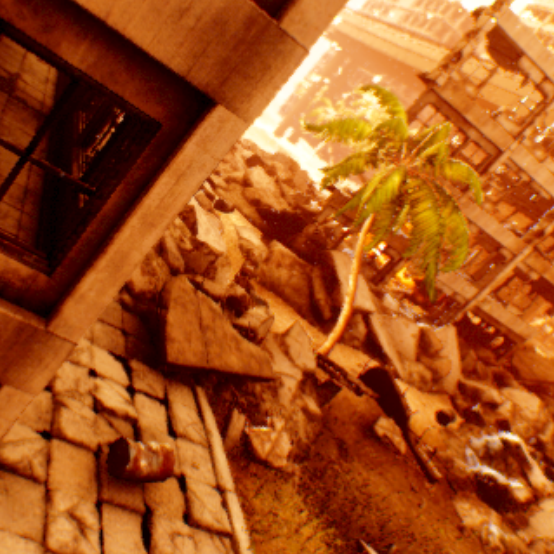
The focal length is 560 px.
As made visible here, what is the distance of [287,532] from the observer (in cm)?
1115

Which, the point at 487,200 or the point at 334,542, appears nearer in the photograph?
the point at 334,542

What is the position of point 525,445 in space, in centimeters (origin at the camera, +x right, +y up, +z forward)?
(925, -616, 2482)

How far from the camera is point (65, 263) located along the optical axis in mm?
4308

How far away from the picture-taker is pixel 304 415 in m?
16.5

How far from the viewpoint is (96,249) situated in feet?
14.2

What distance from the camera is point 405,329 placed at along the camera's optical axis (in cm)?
2608

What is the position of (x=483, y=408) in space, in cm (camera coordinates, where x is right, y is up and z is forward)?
(861, -537, 2725)

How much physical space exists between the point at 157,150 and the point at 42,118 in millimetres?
5161

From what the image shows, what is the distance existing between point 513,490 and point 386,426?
15.8ft

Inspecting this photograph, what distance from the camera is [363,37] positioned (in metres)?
72.0

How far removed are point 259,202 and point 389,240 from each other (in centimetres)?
649

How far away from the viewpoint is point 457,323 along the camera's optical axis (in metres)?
32.9

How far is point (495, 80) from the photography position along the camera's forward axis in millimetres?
53081

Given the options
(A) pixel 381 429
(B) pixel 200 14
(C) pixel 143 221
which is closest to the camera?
(B) pixel 200 14

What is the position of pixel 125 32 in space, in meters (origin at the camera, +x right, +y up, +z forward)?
(-0.98, 1.60, 3.33)

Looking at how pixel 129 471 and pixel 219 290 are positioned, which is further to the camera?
pixel 219 290

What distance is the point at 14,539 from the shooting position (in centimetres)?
687

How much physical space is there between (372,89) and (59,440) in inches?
561

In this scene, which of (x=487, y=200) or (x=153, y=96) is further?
(x=487, y=200)

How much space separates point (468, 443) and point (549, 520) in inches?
121

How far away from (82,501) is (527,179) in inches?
942

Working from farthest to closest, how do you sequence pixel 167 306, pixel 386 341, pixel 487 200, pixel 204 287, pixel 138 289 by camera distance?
1. pixel 487 200
2. pixel 386 341
3. pixel 204 287
4. pixel 138 289
5. pixel 167 306
